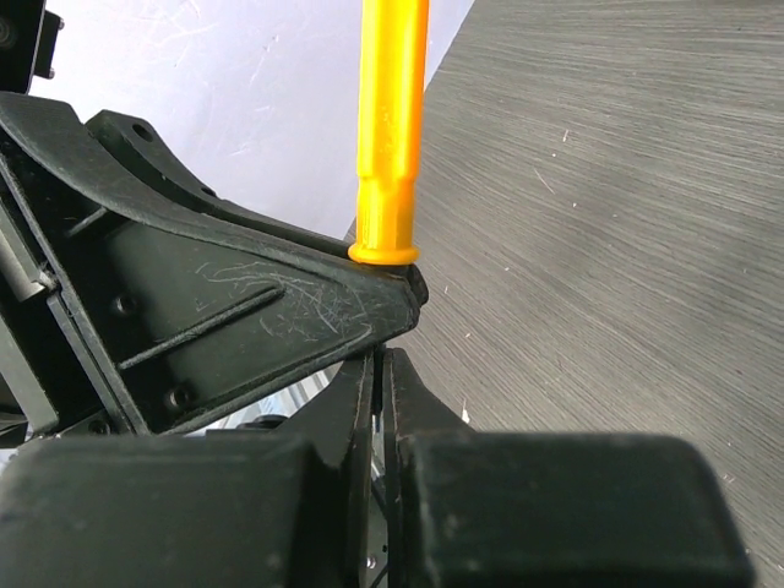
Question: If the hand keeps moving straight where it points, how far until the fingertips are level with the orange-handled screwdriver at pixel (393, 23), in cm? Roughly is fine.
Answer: The orange-handled screwdriver at pixel (393, 23): 3 cm.

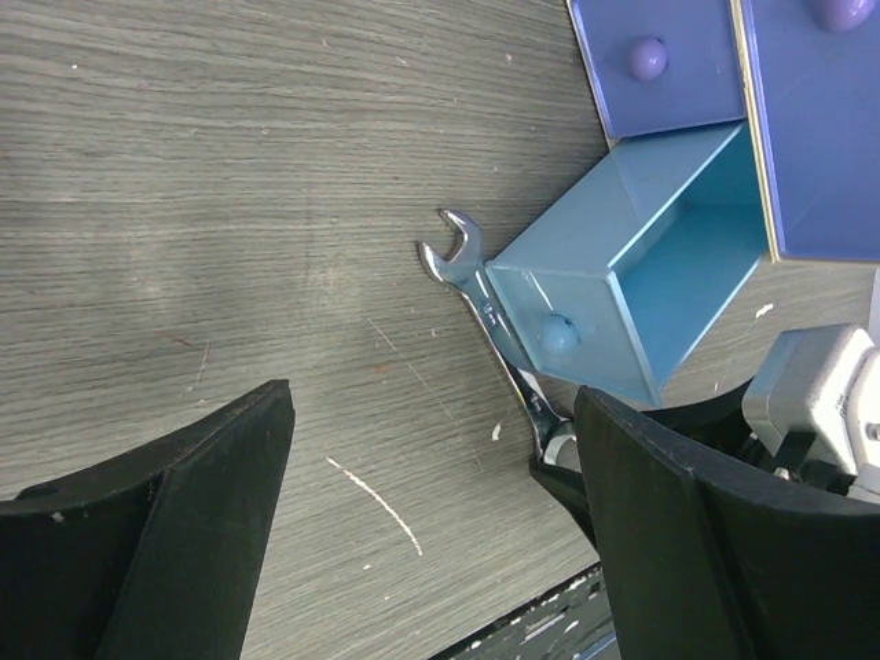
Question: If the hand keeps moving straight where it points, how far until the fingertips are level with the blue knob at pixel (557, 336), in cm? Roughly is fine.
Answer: The blue knob at pixel (557, 336): 7 cm.

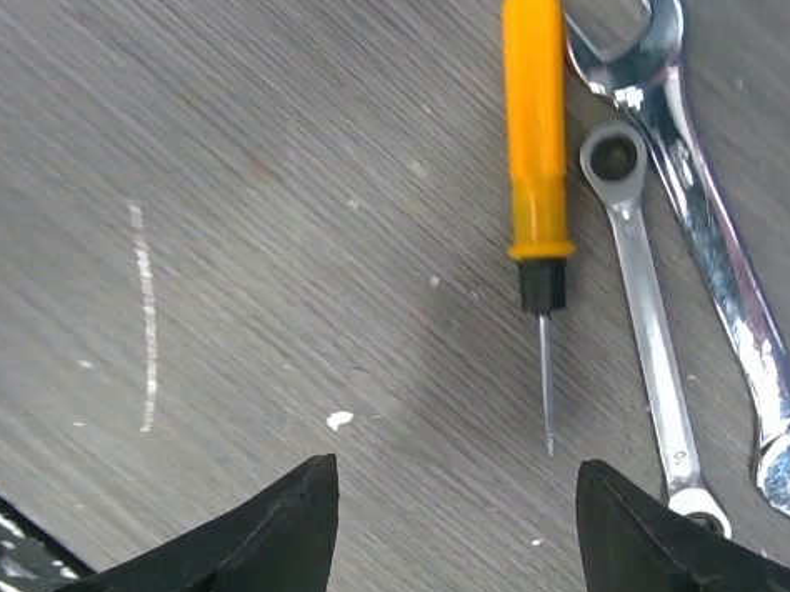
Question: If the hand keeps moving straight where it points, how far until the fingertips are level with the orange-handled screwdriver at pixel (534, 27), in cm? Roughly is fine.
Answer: The orange-handled screwdriver at pixel (534, 27): 10 cm.

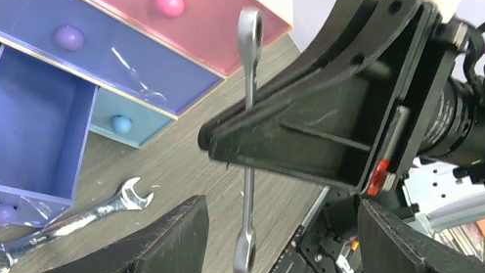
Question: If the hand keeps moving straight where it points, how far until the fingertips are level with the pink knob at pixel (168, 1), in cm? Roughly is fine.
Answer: The pink knob at pixel (168, 1): 16 cm.

